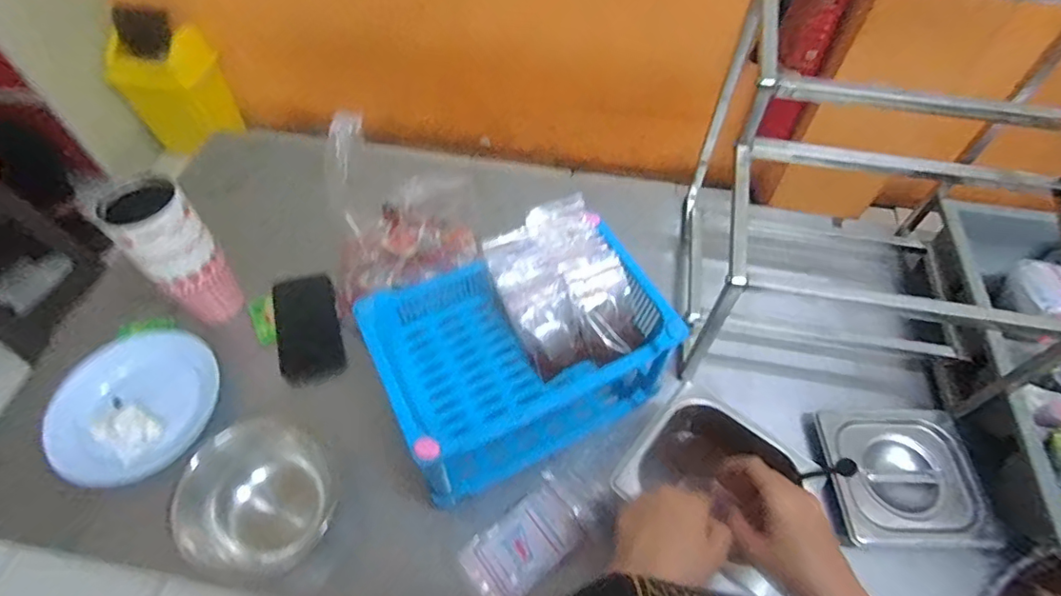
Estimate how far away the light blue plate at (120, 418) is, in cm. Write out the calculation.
Edges: (45, 409), (215, 408)
Real size across the view ≈ 21.6 cm
Size in the image = √((215 - 45)² + (409 - 408)²) = 170 px
Focal length ≈ 550 px
Depth = focal length · real size / size in the image = 550 · 21.6 / 170 = 69.9 cm
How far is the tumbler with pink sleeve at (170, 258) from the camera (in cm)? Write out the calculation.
Edges: (121, 185), (234, 317)
Real size across the view ≈ 22.4 cm
Size in the image = √((234 - 121)² + (317 - 185)²) = 174 px
Depth = focal length · real size / size in the image = 550 · 22.4 / 174 = 70.8 cm
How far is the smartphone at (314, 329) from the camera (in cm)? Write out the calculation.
Edges: (298, 277), (316, 381)
Real size across the view ≈ 14.6 cm
Size in the image = √((316 - 298)² + (381 - 277)²) = 106 px
Depth = focal length · real size / size in the image = 550 · 14.6 / 106 = 75.8 cm
